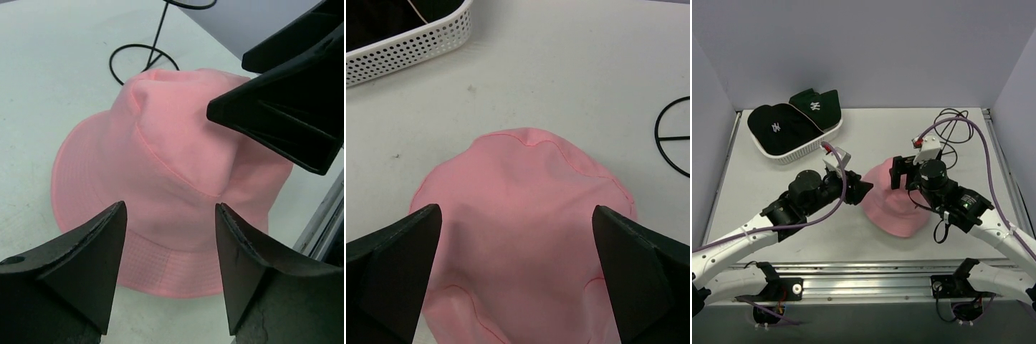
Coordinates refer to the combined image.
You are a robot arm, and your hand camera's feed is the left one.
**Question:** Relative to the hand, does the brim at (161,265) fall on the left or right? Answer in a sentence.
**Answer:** Horizontally, the brim at (161,265) is offset from the gripper to the left.

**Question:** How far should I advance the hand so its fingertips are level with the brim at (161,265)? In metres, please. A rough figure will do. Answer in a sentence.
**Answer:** The approach-axis offset between the TCP and the brim at (161,265) is 0.02 m.

